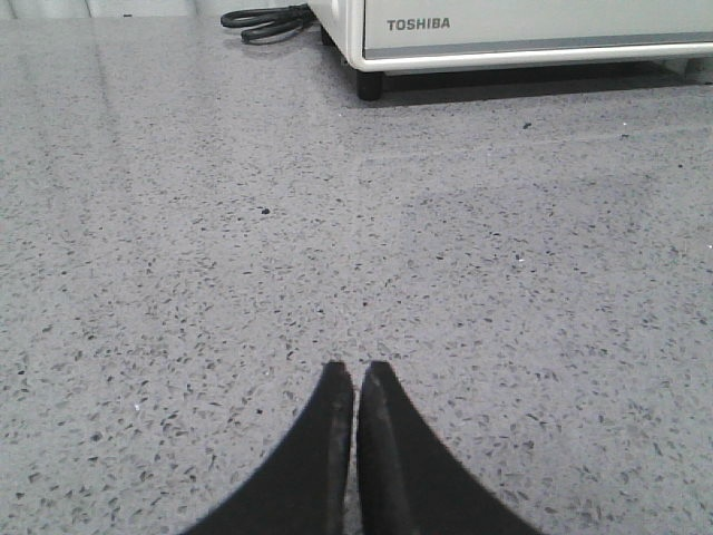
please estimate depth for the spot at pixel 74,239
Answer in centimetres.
23.7 centimetres
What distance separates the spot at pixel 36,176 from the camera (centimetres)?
28.3 centimetres
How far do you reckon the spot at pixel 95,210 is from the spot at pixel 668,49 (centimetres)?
36.0 centimetres
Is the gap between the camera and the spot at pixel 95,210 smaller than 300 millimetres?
yes
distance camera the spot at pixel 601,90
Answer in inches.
15.6 inches
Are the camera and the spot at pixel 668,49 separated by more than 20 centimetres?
yes
